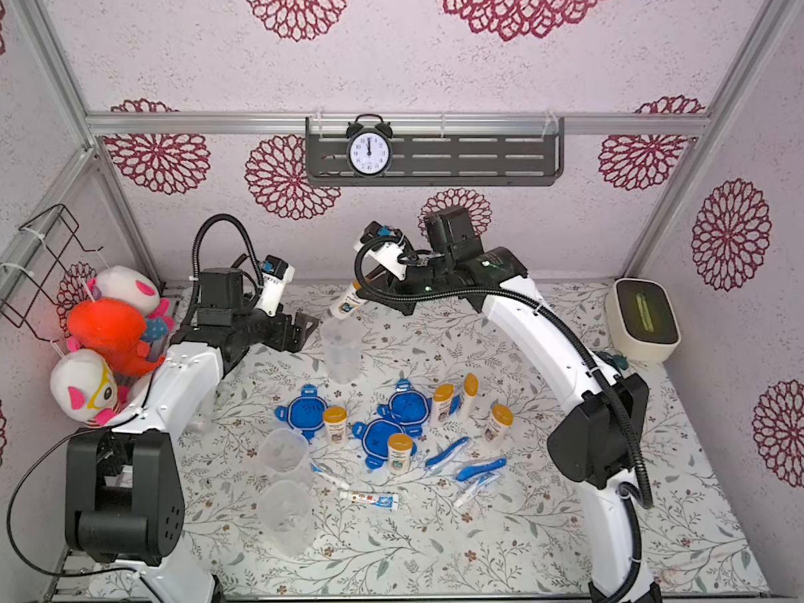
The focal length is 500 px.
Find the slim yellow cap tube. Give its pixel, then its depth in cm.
(471, 380), 91.9 cm
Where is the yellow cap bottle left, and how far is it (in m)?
(335, 416), 0.869 m
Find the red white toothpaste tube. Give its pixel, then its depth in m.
(381, 502), 0.876 m
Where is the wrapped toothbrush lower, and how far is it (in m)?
(471, 491), 0.890 m
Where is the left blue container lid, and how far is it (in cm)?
(303, 412), 100.7 cm
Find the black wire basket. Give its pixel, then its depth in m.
(25, 291), 0.769 m
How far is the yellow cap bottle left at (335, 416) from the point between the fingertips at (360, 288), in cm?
22.9
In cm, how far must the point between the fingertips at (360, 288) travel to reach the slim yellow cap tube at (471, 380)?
27.1
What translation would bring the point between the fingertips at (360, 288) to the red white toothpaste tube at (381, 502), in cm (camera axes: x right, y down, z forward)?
3.6, 37.6, 2.9
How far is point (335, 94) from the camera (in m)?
0.92
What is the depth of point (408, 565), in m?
0.82
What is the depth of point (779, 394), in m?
0.83
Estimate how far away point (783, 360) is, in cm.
81.8
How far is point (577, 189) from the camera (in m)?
1.09
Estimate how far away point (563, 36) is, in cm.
84.8
